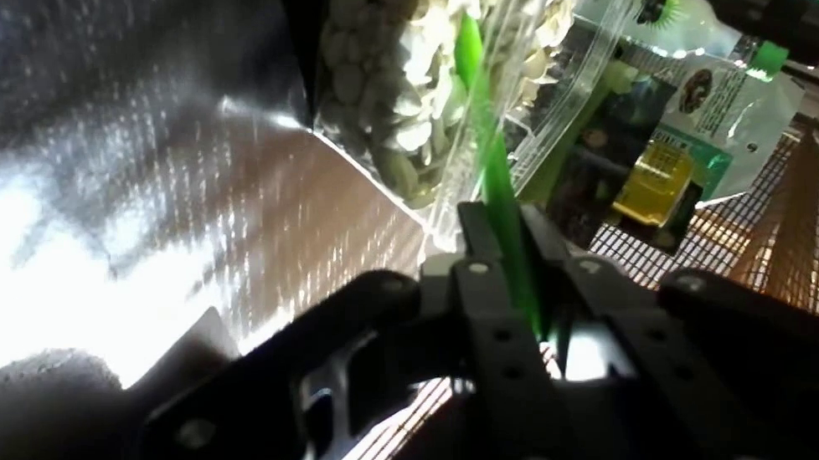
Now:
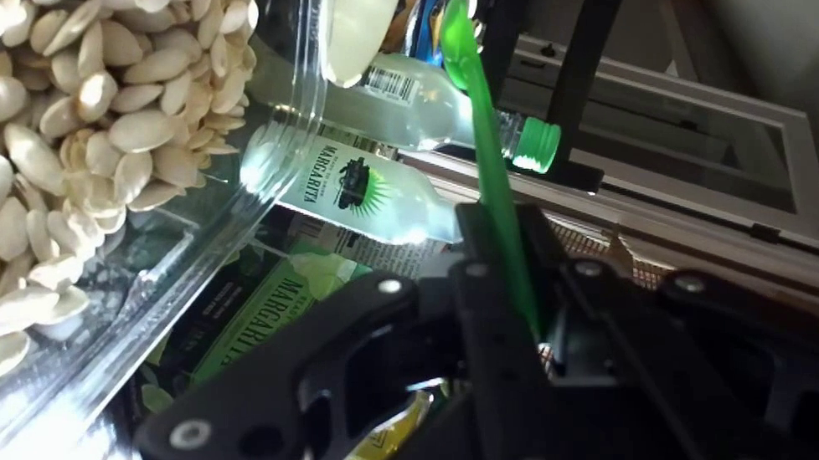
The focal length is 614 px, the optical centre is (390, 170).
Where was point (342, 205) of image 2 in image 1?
[639, 20]
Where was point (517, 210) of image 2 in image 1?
on the gripper
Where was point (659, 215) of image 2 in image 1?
out of view
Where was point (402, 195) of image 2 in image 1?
[690, 17]
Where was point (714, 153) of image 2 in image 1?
out of view
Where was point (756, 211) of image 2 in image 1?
out of view
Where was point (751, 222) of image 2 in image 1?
out of view
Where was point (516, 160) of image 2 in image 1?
out of view
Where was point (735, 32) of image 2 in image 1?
out of view
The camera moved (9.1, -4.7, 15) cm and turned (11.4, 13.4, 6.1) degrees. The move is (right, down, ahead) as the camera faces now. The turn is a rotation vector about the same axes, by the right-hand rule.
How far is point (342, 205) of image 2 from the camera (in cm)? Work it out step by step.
Same point in image 1: (639, 20)
Lens distortion: small
With the camera's turn undone = (639, 20) rotated by (-11.4, -13.4, -6.1) degrees = (469, 134)
Parallax in x = 469 − 342 = 127 px
Pixels from centre = 469 − 390 = 79 px
Depth = (focal length × move right − pixels from centre × move ahead) ÷ parallax = (614 × 9.1 − 79 × 15) ÷ 127 = (5587.4 − 1185) ÷ 127 = 4402.4 ÷ 127 = 34.7 cm
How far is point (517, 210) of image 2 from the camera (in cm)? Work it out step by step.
Same point in image 1: it moves with the camera, so can't triangulate
Depth by eye ≈ 15.9 cm
